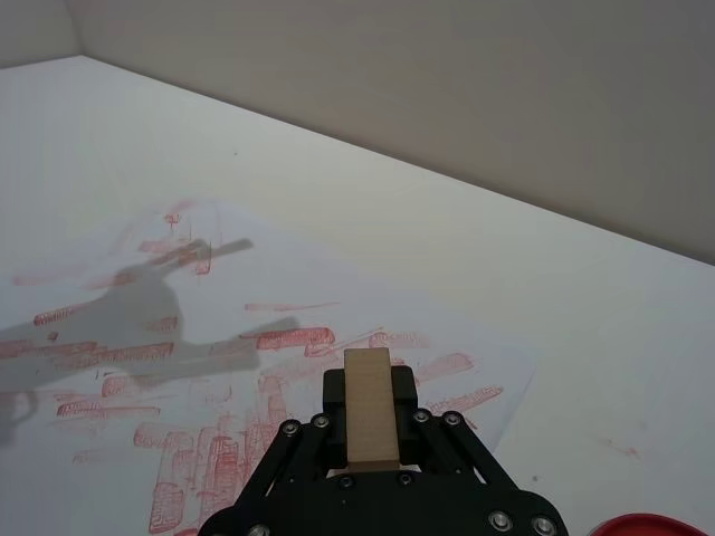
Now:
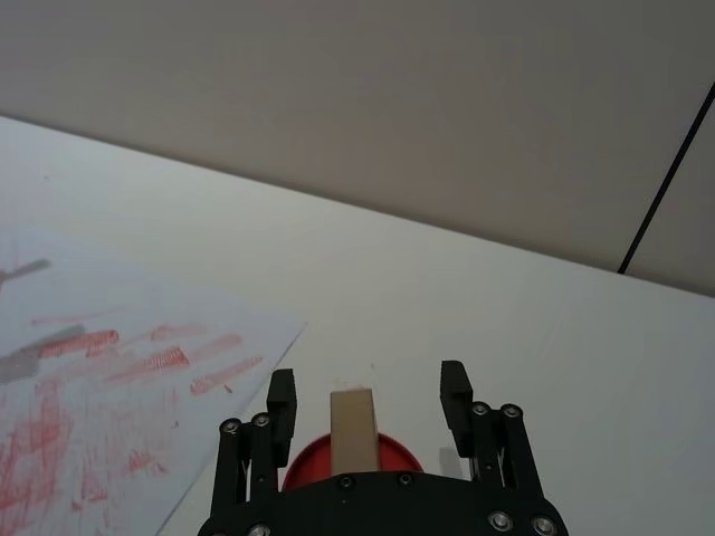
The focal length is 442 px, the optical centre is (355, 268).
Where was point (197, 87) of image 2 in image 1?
[403, 69]
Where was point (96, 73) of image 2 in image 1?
[293, 50]
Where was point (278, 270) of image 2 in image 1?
[495, 283]
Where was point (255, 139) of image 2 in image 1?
[459, 129]
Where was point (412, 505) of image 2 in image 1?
on the gripper
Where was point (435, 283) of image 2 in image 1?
[696, 324]
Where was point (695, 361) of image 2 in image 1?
out of view
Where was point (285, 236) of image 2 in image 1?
[495, 242]
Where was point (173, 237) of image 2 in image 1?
[372, 229]
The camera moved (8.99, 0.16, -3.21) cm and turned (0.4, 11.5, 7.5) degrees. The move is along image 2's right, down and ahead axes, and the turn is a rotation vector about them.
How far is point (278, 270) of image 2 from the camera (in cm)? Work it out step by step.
Match in image 1: (495, 283)
Lens distortion: small
Corrected for the turn = (495, 283) rotated by (-0.4, -11.5, -7.5) degrees = (403, 273)
Disparity in x = 403 - 278 = 125 px
Pixels from centre = 403 - 355 = 48 px
Depth = (focal length * move right - pixels from centre * move ahead) / disparity = (442 * 8.99 - 48 * (-3.21)) / 125 = (3973.58 - (-154.08)) / 125 = 4127.66 / 125 = 33.0 cm
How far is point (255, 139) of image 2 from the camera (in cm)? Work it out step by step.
Match in image 1: (459, 129)
Lens distortion: small
Corrected for the turn = (459, 129) rotated by (-0.4, -11.5, -7.5) degrees = (350, 129)
Disparity in x = 350 - 255 = 95 px
Pixels from centre = 350 - 355 = -5 px
Depth = (focal length * move right - pixels from centre * move ahead) / disparity = (442 * 8.99 - (-5) * (-3.21)) / 95 = (3973.58 - 16.05) / 95 = 3957.53 / 95 = 41.7 cm
